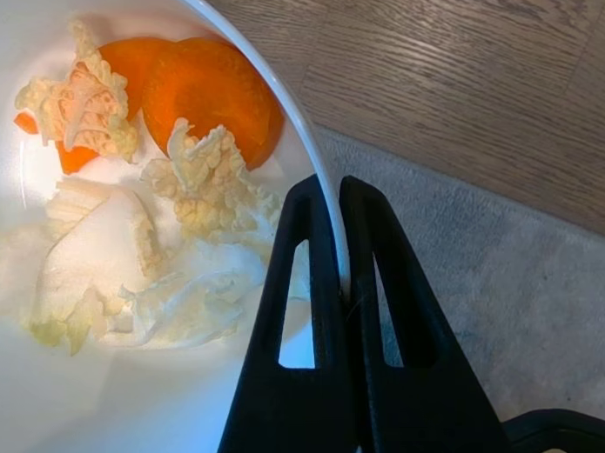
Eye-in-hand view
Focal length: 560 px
distance from camera to the scraps at (131, 193)? Tell me briefly.

Somewhere near 14.6 cm.

Which is farther from the spot the photo was taken from, the spot at pixel (74, 335) or the spot at pixel (522, 30)? Tell me briefly.

The spot at pixel (522, 30), I'd say.

which is nearer, the spot at pixel (246, 251) or the spot at pixel (326, 36)
Tell me briefly.

Closer: the spot at pixel (246, 251)

The spot at pixel (100, 416) is how far from the camera? Tell me briefly.

Somewhere near 14.6 cm.

Work out how far the spot at pixel (576, 49) is from the camera's viewpoint. Tell me briefly.

Somewhere near 67.6 cm.

please estimate depth for the spot at pixel (325, 101)
Tell me briefly.

About 71.3 cm.

